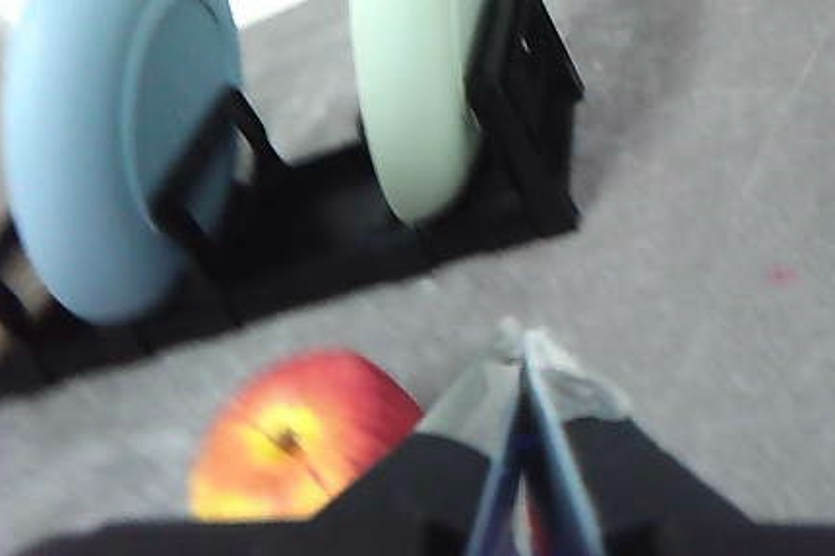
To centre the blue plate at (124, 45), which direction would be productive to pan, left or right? Left
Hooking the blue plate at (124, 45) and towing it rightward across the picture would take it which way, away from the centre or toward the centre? Toward the centre
